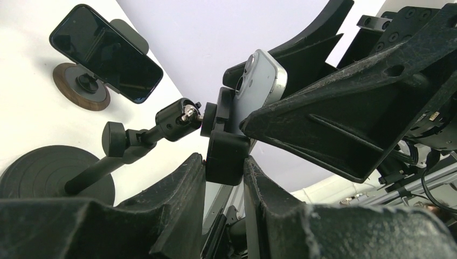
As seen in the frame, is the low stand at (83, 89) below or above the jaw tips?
The low stand at (83, 89) appears above the jaw tips in the frame.
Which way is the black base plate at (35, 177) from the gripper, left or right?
My answer: left.
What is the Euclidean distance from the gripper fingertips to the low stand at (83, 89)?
It's 0.339 m.
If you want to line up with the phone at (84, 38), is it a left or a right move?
Hmm, left.
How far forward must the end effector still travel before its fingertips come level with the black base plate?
Looks like 0.033 m.
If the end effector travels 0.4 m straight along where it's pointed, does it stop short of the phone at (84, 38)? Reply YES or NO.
NO
